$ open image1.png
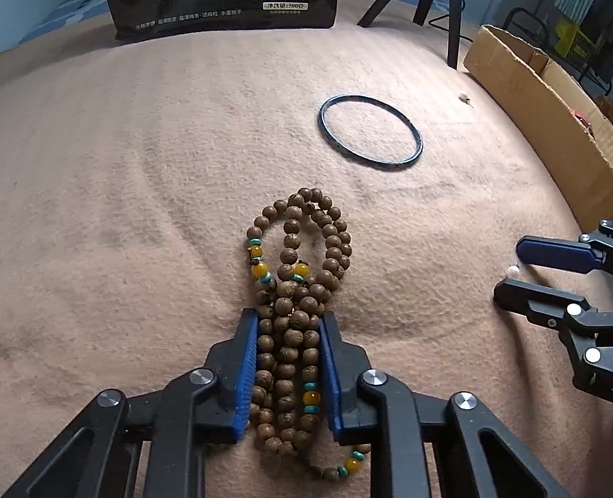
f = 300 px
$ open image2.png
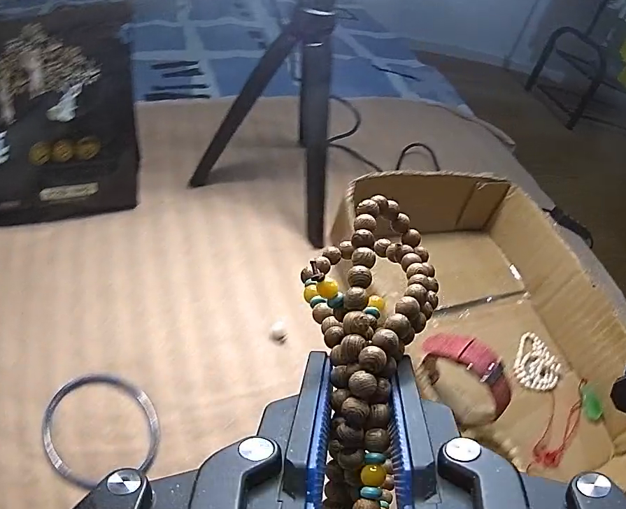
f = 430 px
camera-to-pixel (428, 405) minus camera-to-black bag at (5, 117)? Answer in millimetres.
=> -156 mm
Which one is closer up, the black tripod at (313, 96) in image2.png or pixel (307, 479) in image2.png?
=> Pixel (307, 479) in image2.png
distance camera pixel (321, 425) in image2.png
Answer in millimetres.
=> 88 mm
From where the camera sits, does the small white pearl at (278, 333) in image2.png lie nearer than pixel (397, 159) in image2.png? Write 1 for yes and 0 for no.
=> 1
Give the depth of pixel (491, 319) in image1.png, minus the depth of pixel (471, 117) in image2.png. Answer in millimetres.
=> -442 mm
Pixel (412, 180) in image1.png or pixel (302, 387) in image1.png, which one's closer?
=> Pixel (302, 387) in image1.png
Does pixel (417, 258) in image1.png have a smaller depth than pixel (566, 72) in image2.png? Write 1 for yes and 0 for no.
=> 1
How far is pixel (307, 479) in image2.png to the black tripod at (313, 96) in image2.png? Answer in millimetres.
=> 273 mm
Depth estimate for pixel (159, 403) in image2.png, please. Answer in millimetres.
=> 234 mm
